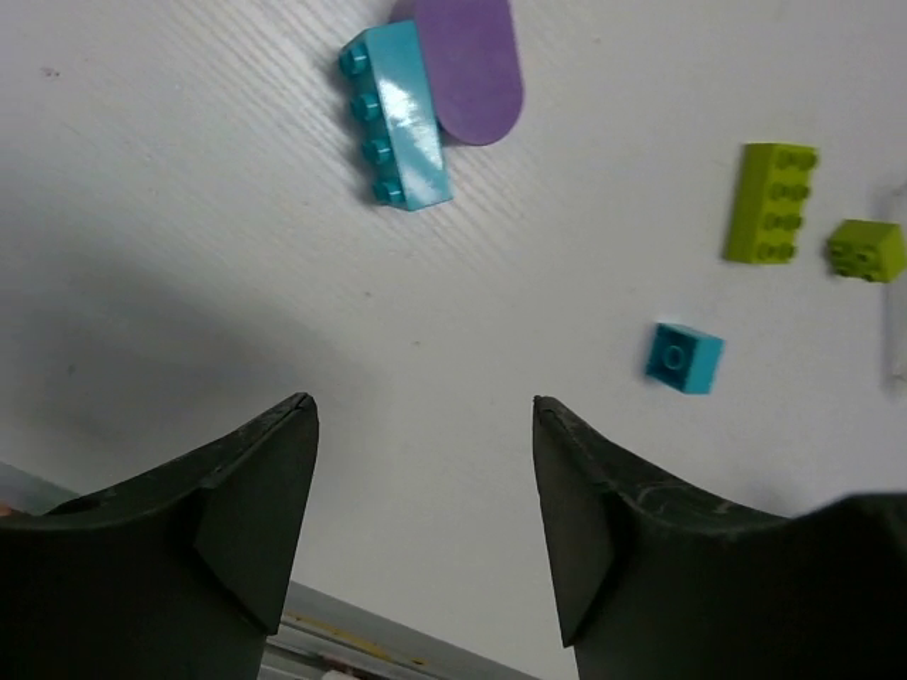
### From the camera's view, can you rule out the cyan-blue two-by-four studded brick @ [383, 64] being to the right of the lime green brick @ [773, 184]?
yes

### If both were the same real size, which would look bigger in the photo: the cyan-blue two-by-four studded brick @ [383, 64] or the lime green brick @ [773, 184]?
the cyan-blue two-by-four studded brick

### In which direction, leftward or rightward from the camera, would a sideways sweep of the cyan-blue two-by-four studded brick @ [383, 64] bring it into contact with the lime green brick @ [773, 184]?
rightward

